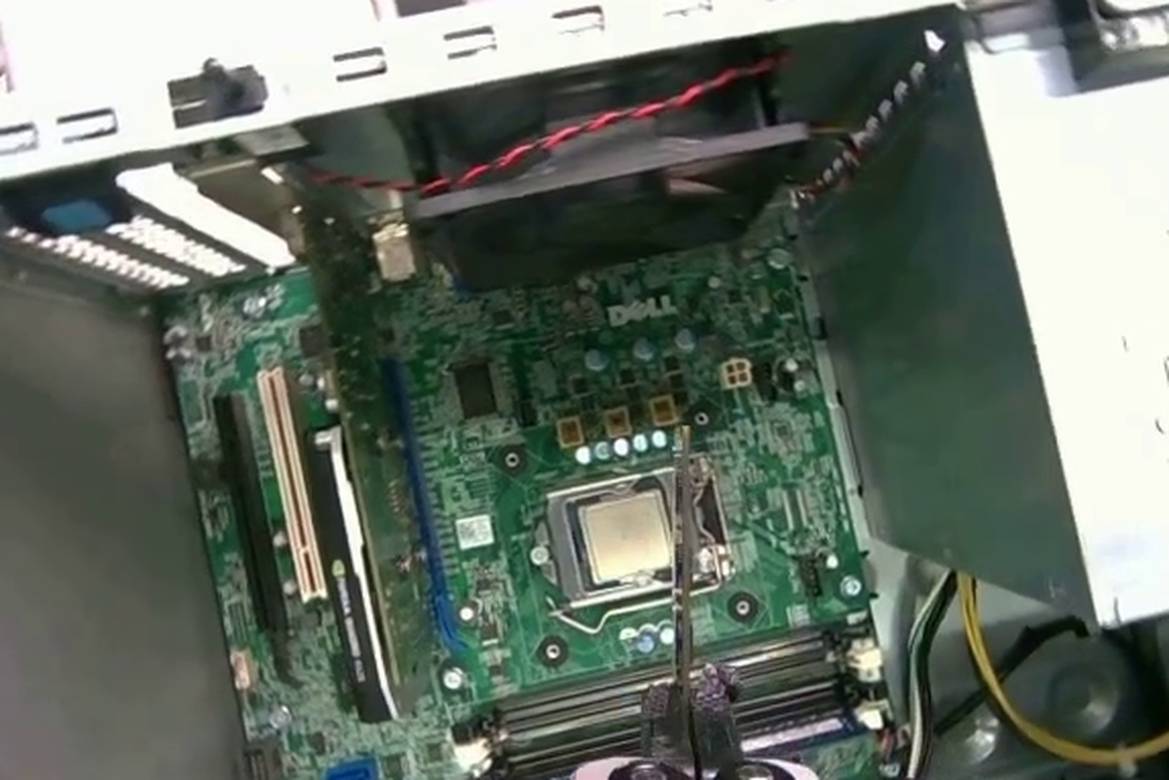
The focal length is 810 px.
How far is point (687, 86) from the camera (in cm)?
17.4
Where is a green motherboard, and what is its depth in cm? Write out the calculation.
Position in the image: (436, 463)
Edge pixels: (209, 552), (839, 473)
Span in the image = √((839 − 209)² + (552 − 473)²) = 635 px
True span ≈ 24.3 cm
Depth = focal length × true span / span in the image = 810 × 24.3 / 635 = 31.0 cm
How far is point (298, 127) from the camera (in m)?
0.162
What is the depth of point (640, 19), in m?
0.160
